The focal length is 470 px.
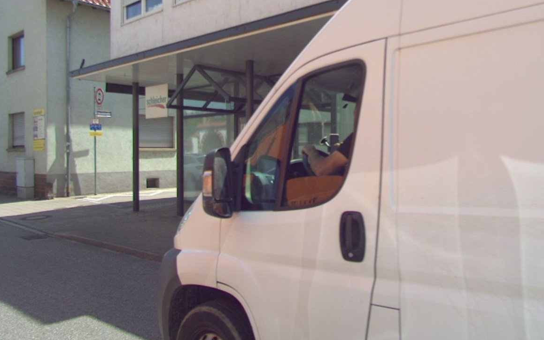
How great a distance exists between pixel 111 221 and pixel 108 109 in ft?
23.8

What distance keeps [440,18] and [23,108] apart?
18362 mm

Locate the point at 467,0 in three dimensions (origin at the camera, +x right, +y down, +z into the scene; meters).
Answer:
(0.79, -0.66, 1.81)

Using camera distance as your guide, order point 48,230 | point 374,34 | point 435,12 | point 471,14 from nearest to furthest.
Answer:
point 471,14 < point 435,12 < point 374,34 < point 48,230

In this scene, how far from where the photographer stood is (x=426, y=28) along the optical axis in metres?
1.93

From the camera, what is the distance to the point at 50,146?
53.3ft

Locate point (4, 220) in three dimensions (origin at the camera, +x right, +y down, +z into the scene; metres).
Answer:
(-6.73, 1.21, 12.31)

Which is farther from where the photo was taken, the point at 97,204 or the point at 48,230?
the point at 97,204

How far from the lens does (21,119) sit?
59.3ft

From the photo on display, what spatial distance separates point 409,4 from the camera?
6.56 ft

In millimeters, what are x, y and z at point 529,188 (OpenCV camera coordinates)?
(891, 62, 1579)

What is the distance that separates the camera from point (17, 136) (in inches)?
725

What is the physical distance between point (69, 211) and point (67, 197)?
3.17 m

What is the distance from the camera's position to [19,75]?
17693 mm

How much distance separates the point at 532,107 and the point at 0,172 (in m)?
21.2

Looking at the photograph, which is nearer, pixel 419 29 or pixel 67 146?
pixel 419 29

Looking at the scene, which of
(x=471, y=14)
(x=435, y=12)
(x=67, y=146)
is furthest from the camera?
(x=67, y=146)

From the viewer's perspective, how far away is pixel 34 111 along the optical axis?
54.9ft

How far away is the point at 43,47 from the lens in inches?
634

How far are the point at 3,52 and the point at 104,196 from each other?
23.4 ft

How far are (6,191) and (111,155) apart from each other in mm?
4566

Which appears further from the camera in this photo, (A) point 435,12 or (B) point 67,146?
(B) point 67,146

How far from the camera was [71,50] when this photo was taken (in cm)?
1662
